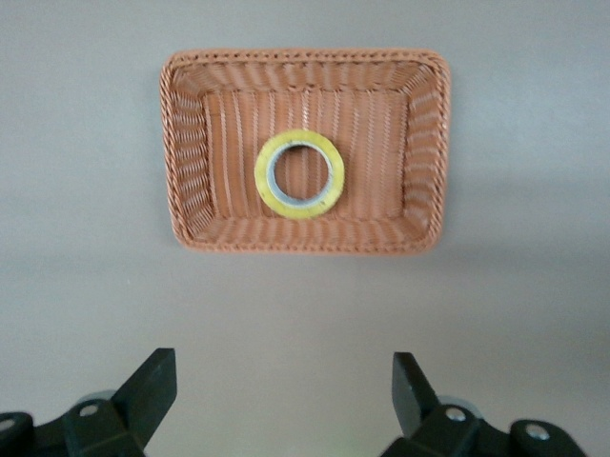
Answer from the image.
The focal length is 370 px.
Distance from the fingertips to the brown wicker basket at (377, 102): 0.412 m.
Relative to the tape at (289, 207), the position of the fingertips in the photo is lower.
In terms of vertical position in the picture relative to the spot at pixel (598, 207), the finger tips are further down.
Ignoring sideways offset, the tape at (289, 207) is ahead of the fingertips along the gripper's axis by 0.316 m.
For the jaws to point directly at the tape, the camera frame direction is up.
